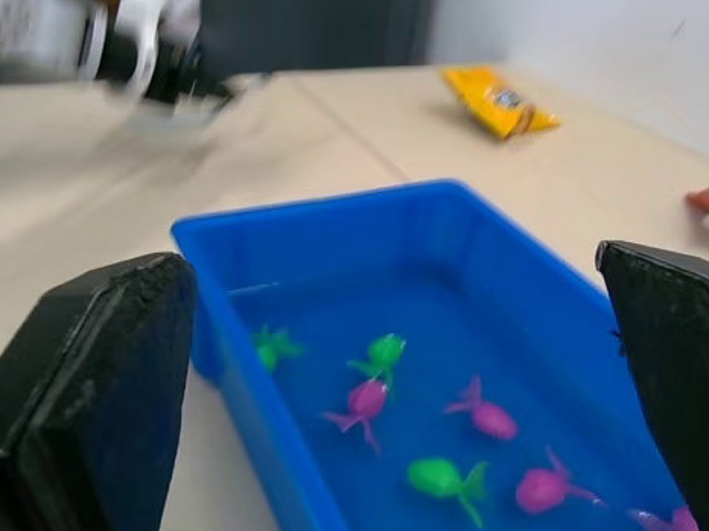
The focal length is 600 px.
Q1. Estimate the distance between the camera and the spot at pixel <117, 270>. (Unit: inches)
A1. 3.3 inches.

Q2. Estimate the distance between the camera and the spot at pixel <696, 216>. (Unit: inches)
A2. 22.4 inches.

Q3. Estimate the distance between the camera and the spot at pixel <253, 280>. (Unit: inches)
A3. 14.3 inches.

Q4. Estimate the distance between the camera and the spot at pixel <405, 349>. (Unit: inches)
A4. 13.6 inches.

